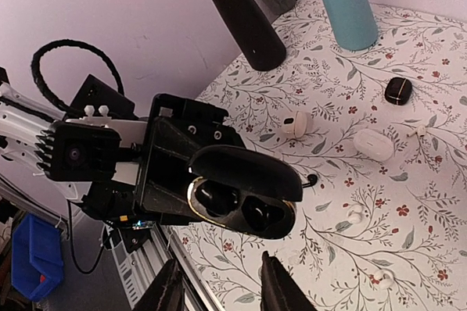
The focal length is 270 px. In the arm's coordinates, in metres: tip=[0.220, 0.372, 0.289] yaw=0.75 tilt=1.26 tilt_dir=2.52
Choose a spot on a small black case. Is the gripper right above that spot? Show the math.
Small black case: at (398, 91)
Spot straight below the gripper: (340, 302)
Error right in the picture ≈ 0.188 m
Error up in the picture ≈ 0.268 m
Picture right, in the arm's axes = (cos(yaw), sin(yaw)) = (cos(0.75), sin(0.75)) = (0.732, 0.682)
Picture up, in the arm's axes = (-sin(yaw), cos(yaw)) = (-0.682, 0.732)
Move = error right · picture right + error up · picture up = 0.188 · (0.732, 0.682) + 0.268 · (-0.682, 0.732) = (-0.045, 0.324) m
Target = tip + move = (0.220, 0.372) + (-0.045, 0.324) = (0.175, 0.696) m
Distance to move = √((-0.045)² + 0.324²) = 0.327 m
Lined up (within 0.02 m)? 0.327 ≥ 0.02, so no
